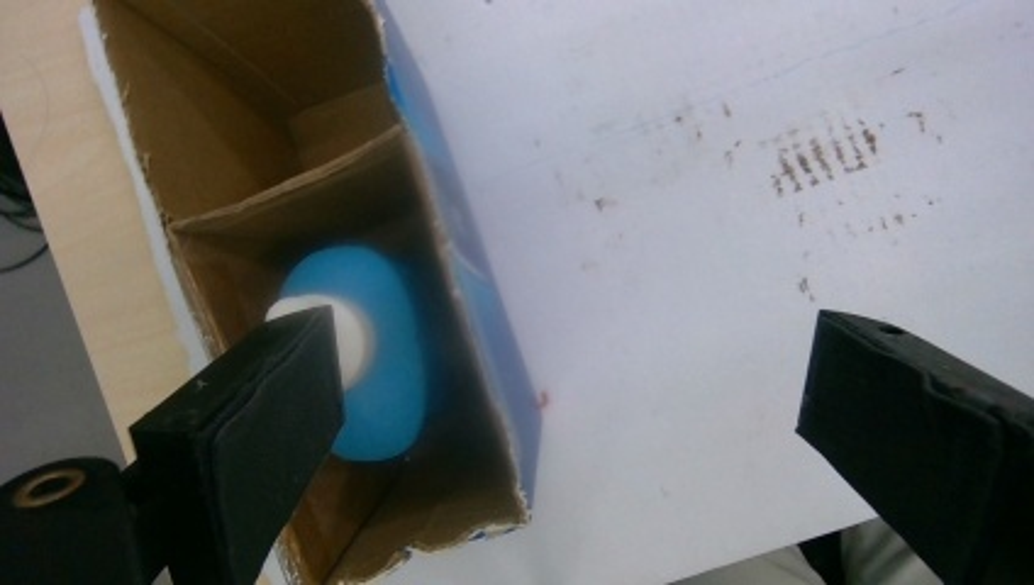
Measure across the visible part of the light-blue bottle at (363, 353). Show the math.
Real size: about 8.1 cm
Opposite edges: (315, 252), (407, 446)
Size in pixels = sqrt((407 - 315)^2 + (446 - 252)^2) = 215 px
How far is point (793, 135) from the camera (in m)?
0.345
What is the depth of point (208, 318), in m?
0.199
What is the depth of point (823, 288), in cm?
34.6
